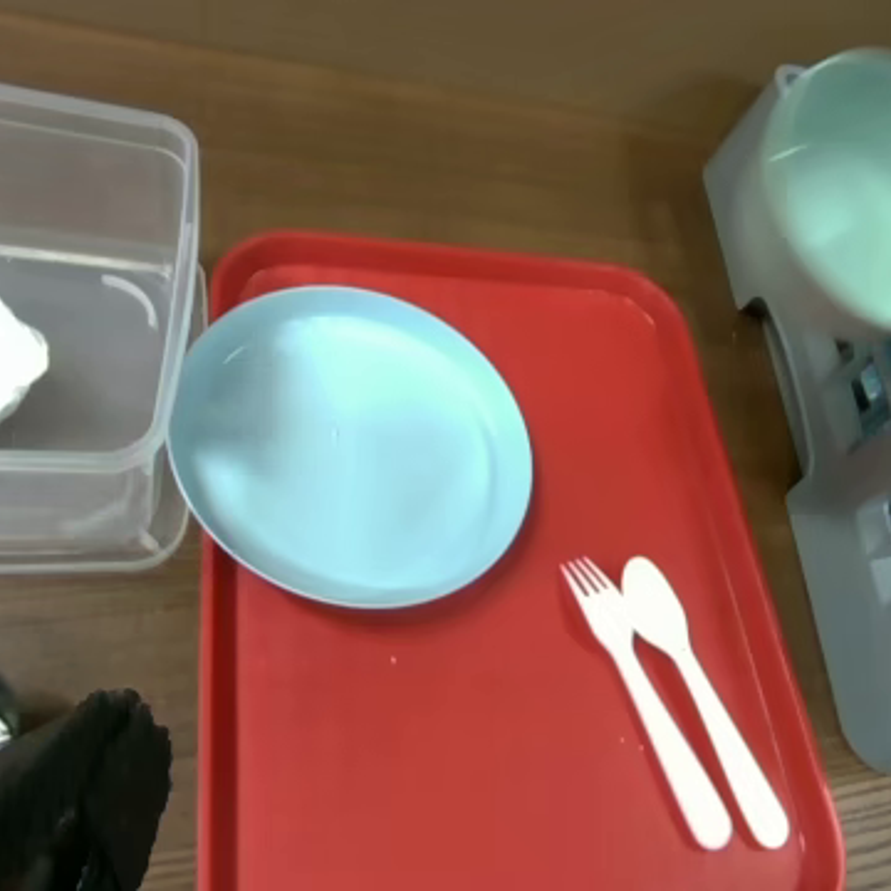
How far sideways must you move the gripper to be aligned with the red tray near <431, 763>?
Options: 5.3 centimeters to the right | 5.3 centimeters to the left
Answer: 5.3 centimeters to the left
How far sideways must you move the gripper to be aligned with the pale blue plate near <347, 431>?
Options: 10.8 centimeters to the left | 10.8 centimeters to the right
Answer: 10.8 centimeters to the left
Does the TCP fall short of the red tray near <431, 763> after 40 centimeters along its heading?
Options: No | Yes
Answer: No
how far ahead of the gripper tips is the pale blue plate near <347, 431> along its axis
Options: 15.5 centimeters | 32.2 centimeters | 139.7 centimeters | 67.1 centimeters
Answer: 32.2 centimeters
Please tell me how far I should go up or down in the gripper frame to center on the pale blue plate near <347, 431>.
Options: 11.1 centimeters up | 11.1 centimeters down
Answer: 11.1 centimeters down
